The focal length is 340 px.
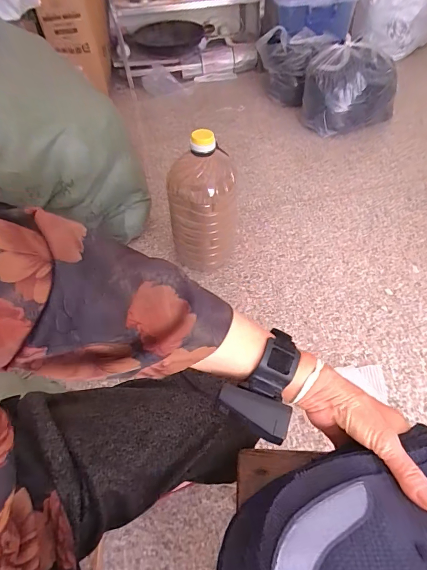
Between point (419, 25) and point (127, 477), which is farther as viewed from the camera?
point (419, 25)

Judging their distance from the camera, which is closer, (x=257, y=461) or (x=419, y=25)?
(x=257, y=461)

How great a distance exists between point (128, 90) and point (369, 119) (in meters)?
1.093

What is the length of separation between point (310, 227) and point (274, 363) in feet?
2.890

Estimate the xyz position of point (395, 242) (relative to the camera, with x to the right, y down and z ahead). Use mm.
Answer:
(578, -134, 1071)

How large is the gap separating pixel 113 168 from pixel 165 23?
81.5cm

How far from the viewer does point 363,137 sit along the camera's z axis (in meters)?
1.341

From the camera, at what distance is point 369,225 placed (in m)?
1.113

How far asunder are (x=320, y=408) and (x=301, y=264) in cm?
75.8

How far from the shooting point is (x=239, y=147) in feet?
4.362

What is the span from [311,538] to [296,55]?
59.43 inches

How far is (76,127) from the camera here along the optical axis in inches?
31.64

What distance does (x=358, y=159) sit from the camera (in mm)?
1272

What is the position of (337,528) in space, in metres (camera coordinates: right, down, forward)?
(0.095, 0.186, 0.258)

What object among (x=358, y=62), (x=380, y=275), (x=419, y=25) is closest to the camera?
(x=380, y=275)

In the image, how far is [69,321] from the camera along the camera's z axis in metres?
0.237

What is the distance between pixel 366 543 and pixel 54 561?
0.292 m

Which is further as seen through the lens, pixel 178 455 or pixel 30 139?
pixel 30 139

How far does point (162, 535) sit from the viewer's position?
0.682m

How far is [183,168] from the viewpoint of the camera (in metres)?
0.805

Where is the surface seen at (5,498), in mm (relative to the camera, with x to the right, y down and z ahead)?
(-147, 151, 244)

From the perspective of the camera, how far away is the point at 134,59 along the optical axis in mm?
1539

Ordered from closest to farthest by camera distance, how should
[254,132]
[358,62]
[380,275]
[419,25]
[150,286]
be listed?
[150,286]
[380,275]
[358,62]
[254,132]
[419,25]
